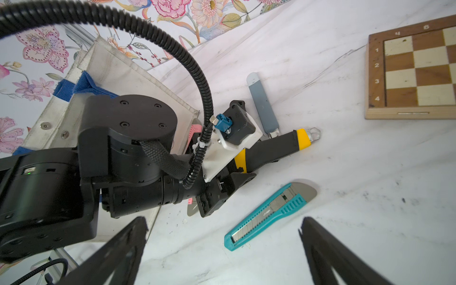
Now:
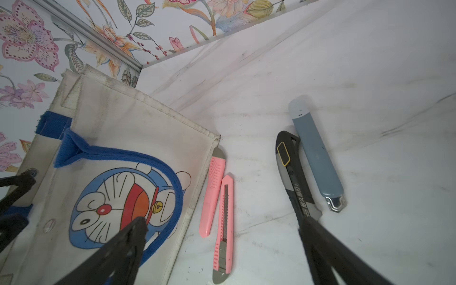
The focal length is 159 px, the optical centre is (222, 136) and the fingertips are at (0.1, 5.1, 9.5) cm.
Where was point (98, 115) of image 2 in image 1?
[103, 69]
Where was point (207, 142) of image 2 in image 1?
[188, 115]
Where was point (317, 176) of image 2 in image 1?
[262, 120]
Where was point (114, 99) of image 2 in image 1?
[115, 63]
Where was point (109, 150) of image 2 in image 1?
[109, 92]
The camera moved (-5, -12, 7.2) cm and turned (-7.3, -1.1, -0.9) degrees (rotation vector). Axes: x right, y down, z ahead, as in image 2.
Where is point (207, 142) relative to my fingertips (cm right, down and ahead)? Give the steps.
Same point in image 1: (188, 115)
Lens distortion: small
Corrected for the turn = (188, 115) rotated by (7.3, 1.1, 0.9) degrees = (191, 94)
Shift in y = 94 - 142 = -48 px
Pixels from centre = 94 - 136 = -42 px
Depth = (focal length · move down - pixels from centre · move ahead) / shift = (159 · (-12) - (-42) · 7.2) / (-48) = (-1908 - (-302.4)) / (-48) = -1605.6 / (-48) = 33.4 cm
Right of the camera = (x - centre x) · depth / focal length = (207 - 222) · 33.4 / 159 = -3.2 cm
Down from the camera = (y - centre y) · depth / focal length = (142 - 136) · 33.4 / 159 = 1.3 cm
Offset = (right, down, depth) - fingertips = (-3.2, 1.3, 33.4) - (0.1, 5.1, 9.5) = (-3.3, -3.8, 23.9) cm
Between the fingers? no
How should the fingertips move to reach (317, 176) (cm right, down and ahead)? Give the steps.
Same point in image 1: (262, 120)
Lens distortion: small
Corrected for the turn = (262, 120) rotated by (7.3, 1.1, 0.9) degrees = (267, 100)
Shift in y = 100 - 176 = -76 px
Pixels from centre = 100 - 136 = -36 px
Depth = (focal length · move down - pixels from centre · move ahead) / shift = (159 · (-12) - (-36) · 7.2) / (-76) = (-1908 - (-259.2)) / (-76) = -1648.8 / (-76) = 21.7 cm
Right of the camera ≈ 12.9 cm
Down from the camera ≈ 5.1 cm
Offset = (right, down, depth) - fingertips = (12.9, 5.1, 21.7) - (0.1, 5.1, 9.5) = (12.8, 0.0, 12.2) cm
Between the fingers? no
